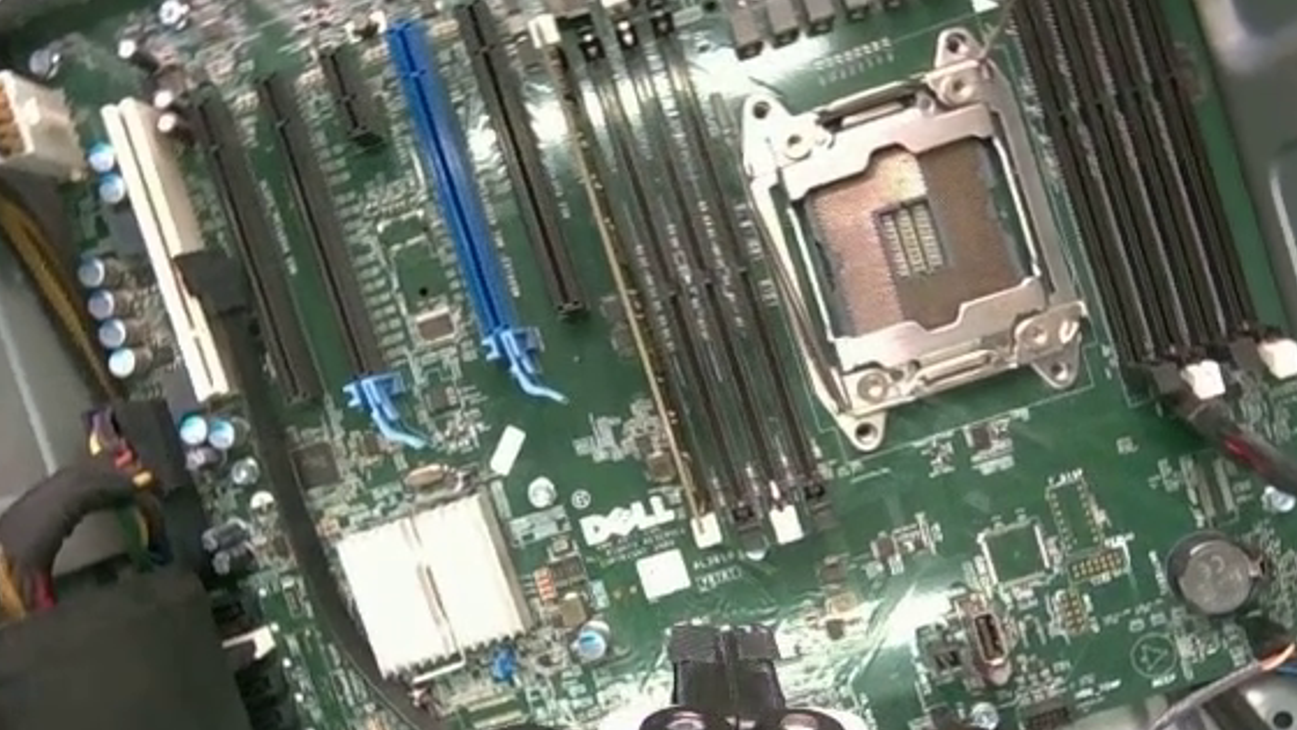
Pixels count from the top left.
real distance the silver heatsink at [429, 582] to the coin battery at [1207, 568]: 22 centimeters
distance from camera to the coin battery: 25 centimeters
